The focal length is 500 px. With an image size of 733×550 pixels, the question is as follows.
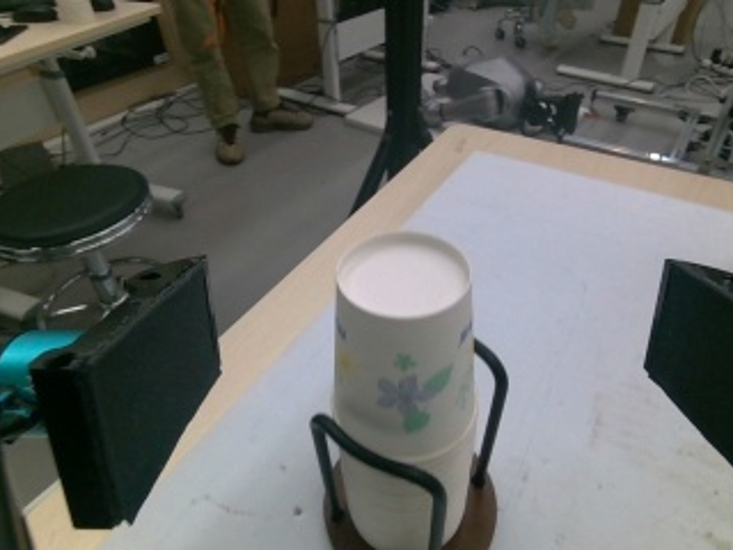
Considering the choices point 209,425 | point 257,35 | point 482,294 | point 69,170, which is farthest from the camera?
point 257,35

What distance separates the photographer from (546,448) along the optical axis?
34.0cm

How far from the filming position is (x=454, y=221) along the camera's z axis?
55.0 centimetres

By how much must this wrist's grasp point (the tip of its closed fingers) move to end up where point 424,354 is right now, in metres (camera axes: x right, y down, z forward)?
(0.007, 0.023, 0.071)

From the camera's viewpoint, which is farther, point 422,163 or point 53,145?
point 53,145

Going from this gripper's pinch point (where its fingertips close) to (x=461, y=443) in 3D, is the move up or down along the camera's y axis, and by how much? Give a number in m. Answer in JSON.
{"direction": "down", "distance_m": 0.071}

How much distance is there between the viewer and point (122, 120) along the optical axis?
237.4 cm

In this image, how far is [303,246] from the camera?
1.575 meters

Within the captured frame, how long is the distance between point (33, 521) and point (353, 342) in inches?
11.33

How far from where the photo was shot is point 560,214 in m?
0.553

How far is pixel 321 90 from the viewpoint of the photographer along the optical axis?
2.493 meters

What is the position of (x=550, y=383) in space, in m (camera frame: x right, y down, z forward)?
(0.144, 0.085, 0.381)

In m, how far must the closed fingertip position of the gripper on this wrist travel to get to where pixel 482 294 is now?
0.362

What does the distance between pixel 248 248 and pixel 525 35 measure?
97.38 inches

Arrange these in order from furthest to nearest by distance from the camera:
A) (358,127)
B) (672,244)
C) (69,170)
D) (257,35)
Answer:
(358,127)
(257,35)
(69,170)
(672,244)

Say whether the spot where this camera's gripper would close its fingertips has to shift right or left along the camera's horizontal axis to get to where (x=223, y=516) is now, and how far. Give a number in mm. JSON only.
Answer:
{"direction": "left", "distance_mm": 104}

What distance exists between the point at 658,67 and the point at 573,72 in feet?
1.642

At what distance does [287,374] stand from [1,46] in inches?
45.82

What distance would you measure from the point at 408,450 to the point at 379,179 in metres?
1.336

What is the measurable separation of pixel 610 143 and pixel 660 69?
995 millimetres

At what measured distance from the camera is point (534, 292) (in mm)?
460

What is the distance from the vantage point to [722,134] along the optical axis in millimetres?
1612

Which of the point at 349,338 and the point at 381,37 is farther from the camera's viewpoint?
the point at 381,37

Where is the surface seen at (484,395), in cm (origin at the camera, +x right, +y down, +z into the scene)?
(9.1, 9.2, 37.6)

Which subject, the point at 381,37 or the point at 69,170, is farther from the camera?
the point at 381,37

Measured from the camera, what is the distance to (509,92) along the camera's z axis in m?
1.890

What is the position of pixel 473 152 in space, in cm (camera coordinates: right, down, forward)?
(14.5, -16.6, 66.7)
